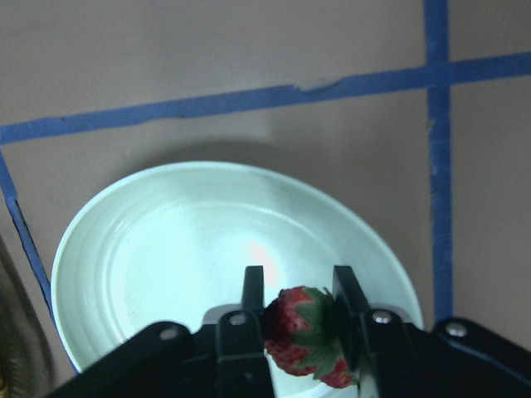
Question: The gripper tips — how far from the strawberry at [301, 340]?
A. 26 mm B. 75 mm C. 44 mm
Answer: A. 26 mm

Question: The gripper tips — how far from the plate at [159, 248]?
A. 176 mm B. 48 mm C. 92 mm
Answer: C. 92 mm

